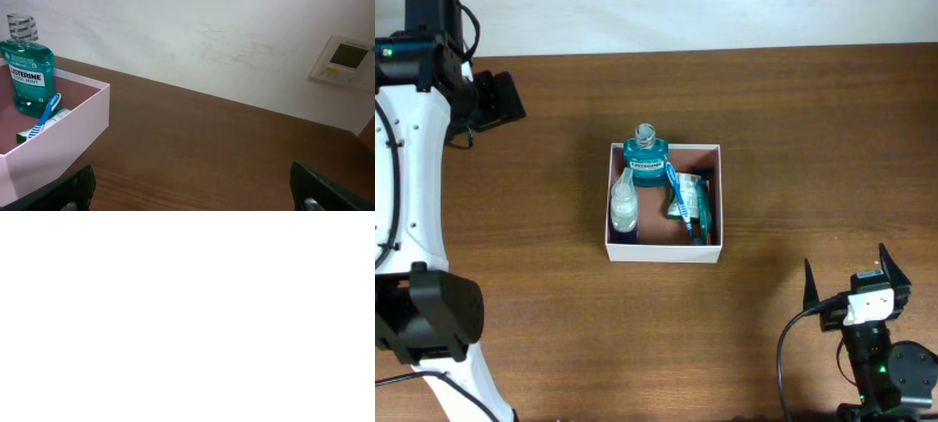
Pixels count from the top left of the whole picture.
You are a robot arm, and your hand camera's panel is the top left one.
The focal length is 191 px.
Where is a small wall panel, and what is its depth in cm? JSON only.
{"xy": [345, 58], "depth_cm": 52.4}
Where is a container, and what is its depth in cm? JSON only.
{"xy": [64, 129], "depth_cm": 24.6}
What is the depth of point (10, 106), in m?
0.358
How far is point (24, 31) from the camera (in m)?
0.281
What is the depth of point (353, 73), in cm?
54.2
